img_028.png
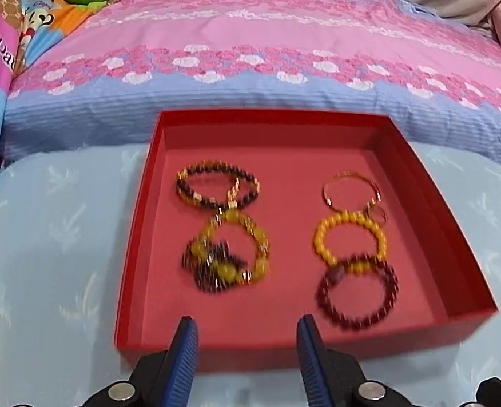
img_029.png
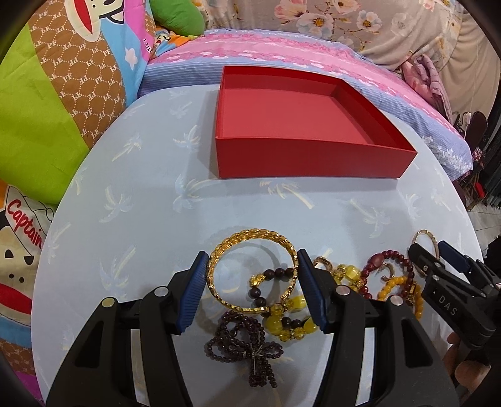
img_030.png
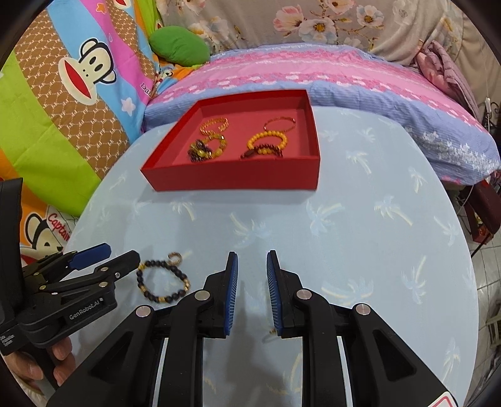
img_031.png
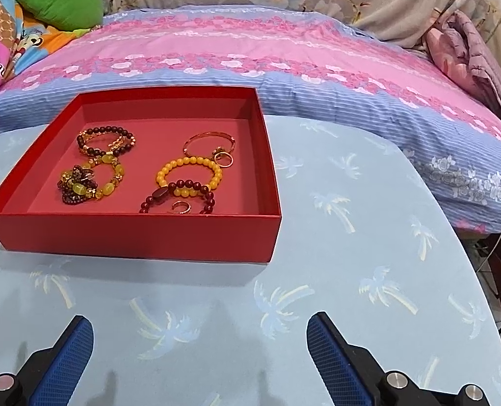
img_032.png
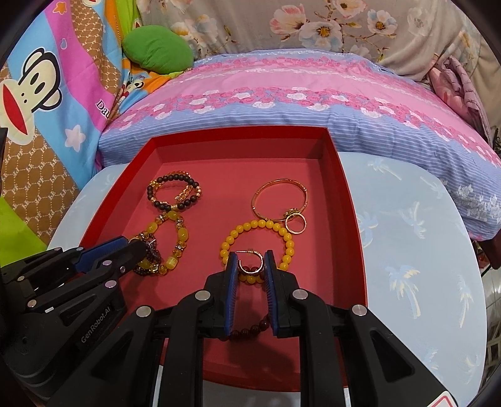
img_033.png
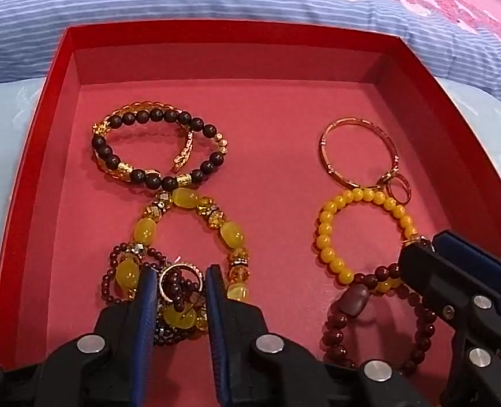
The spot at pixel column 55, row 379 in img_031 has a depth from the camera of six centimetres.
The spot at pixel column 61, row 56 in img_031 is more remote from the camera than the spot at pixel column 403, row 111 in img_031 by nine centimetres.
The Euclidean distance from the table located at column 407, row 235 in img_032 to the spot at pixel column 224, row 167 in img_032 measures twenty-three centimetres.
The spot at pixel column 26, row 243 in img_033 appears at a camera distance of twelve centimetres.
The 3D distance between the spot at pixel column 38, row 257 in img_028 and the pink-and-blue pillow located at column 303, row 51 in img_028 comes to forty-seven centimetres.
